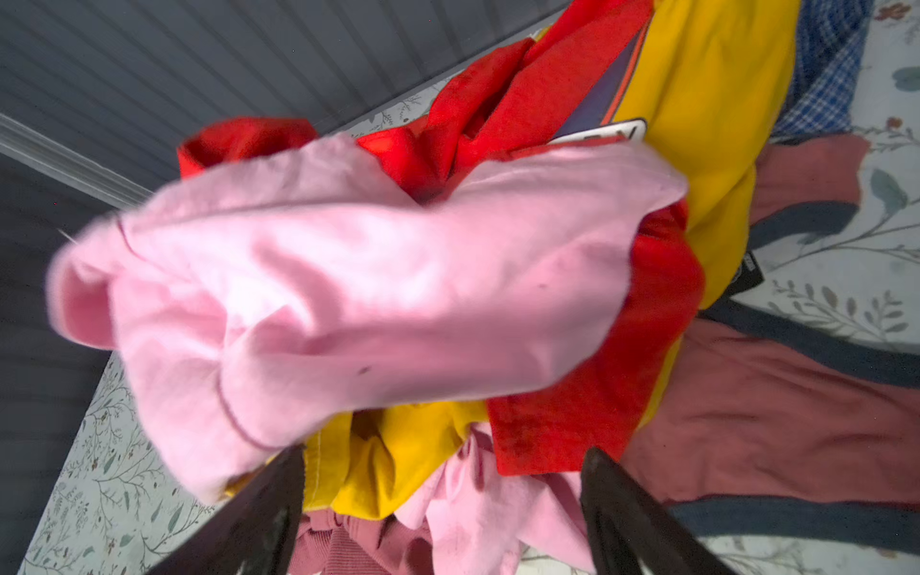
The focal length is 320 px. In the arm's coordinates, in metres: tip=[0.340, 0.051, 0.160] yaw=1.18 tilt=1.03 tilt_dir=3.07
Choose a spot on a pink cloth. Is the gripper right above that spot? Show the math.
Pink cloth: at (247, 262)
Going straight down, the gripper lands at: (545, 461)
Gap right in the picture ≈ -0.053 m
Gap up in the picture ≈ 0.058 m
Picture right, in the arm's axes = (cos(yaw), sin(yaw)) = (cos(1.18), sin(1.18)) = (0.381, 0.925)
Picture up, in the arm's axes = (-sin(yaw), cos(yaw)) = (-0.925, 0.381)
Move = gap right * picture right + gap up * picture up = -0.053 * (0.381, 0.925) + 0.058 * (-0.925, 0.381) = (-0.074, -0.027) m
Goal = tip + move = (0.340, 0.051) + (-0.074, -0.027) = (0.266, 0.024) m
Distance to move = sqrt((-0.074)^2 + (-0.027)^2) = 0.079 m
Lined up (within 0.02 m)? 0.079 >= 0.02, so no
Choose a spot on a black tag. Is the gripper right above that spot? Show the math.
Black tag: at (749, 276)
Going straight down, the gripper lands at: (545, 461)
Gap right in the picture ≈ 0.135 m
Gap up in the picture ≈ 0.091 m
Picture right, in the arm's axes = (cos(yaw), sin(yaw)) = (cos(1.18), sin(1.18)) = (0.381, 0.925)
Picture up, in the arm's axes = (-sin(yaw), cos(yaw)) = (-0.925, 0.381)
Move = gap right * picture right + gap up * picture up = 0.135 * (0.381, 0.925) + 0.091 * (-0.925, 0.381) = (-0.033, 0.160) m
Goal = tip + move = (0.340, 0.051) + (-0.033, 0.160) = (0.307, 0.211) m
Distance to move = sqrt((-0.033)^2 + 0.160^2) = 0.163 m
Lined up (within 0.02 m)? 0.163 >= 0.02, so no
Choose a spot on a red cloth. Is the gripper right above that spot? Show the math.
Red cloth: at (500, 110)
Going straight down, the gripper lands at: (545, 461)
Gap right in the picture ≈ 0.021 m (measured in the arm's xy plane; from this camera angle, the point appears left of the landing spot)
Gap up in the picture ≈ 0.182 m
Picture right, in the arm's axes = (cos(yaw), sin(yaw)) = (cos(1.18), sin(1.18)) = (0.381, 0.925)
Picture up, in the arm's axes = (-sin(yaw), cos(yaw)) = (-0.925, 0.381)
Move = gap right * picture right + gap up * picture up = 0.021 * (0.381, 0.925) + 0.182 * (-0.925, 0.381) = (-0.160, 0.089) m
Goal = tip + move = (0.340, 0.051) + (-0.160, 0.089) = (0.180, 0.140) m
Distance to move = sqrt((-0.160)^2 + 0.089^2) = 0.183 m
Lined up (within 0.02 m)? 0.183 >= 0.02, so no
